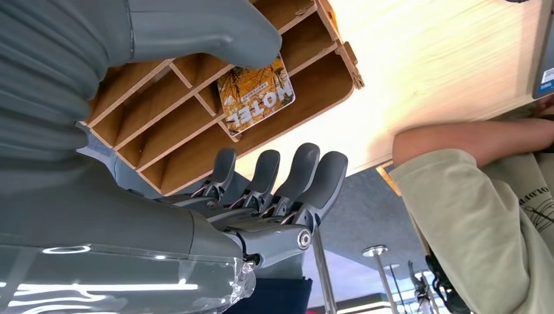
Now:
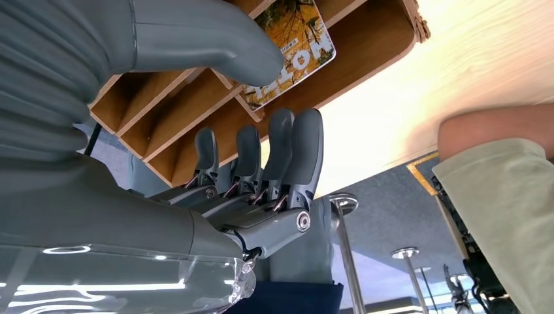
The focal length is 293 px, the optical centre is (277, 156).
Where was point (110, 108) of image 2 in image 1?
[108, 126]
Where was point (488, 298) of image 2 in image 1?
[446, 291]
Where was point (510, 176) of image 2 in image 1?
[446, 182]
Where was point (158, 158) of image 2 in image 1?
[149, 169]
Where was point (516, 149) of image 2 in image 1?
[453, 157]
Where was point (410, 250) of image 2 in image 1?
[380, 248]
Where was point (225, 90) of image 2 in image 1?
[209, 116]
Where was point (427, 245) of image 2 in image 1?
[396, 243]
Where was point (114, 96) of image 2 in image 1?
[113, 116]
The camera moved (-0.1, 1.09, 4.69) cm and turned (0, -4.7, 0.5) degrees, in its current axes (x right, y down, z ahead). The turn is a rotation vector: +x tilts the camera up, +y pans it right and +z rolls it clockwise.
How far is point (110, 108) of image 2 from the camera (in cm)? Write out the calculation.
Same point in image 1: (108, 126)
Lens distortion: small
Without the rotation = (108, 126) rotated by (0, 4.7, -0.5) degrees = (138, 129)
Parallax in x = 138 - 110 = 28 px
Pixels from centre = 138 - 277 = -139 px
Depth = (focal length * move right - pixels from centre * move ahead) / parallax = (293 * (-0.1) - (-139) * 4.69) / 28 = (-29.3 - (-651.91)) / 28 = 622.61 / 28 = 22.2 cm
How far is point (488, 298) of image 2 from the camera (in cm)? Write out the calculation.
Same point in image 1: (446, 291)
Lens distortion: small
Without the rotation = (446, 291) rotated by (0, 4.7, -0.5) degrees = (481, 297)
Parallax in x = 481 - 488 = -7 px, too small to triangulate
Depth by eye: about 148.9 cm
